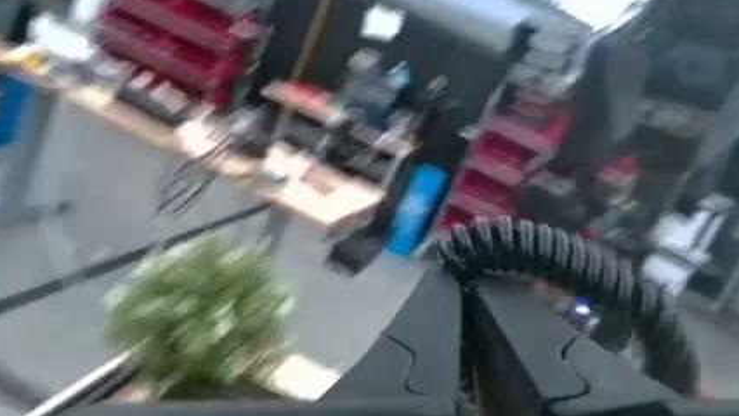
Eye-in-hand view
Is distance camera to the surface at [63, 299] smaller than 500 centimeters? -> Yes.
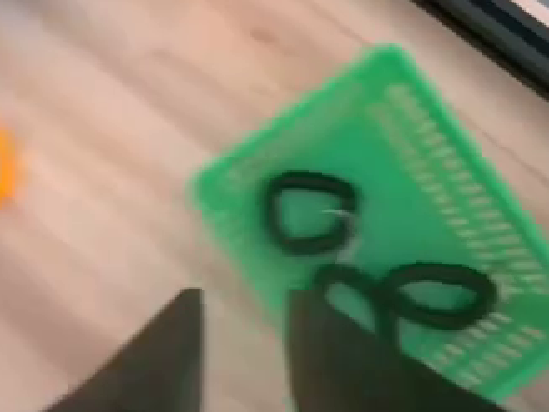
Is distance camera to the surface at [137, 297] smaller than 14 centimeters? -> No.
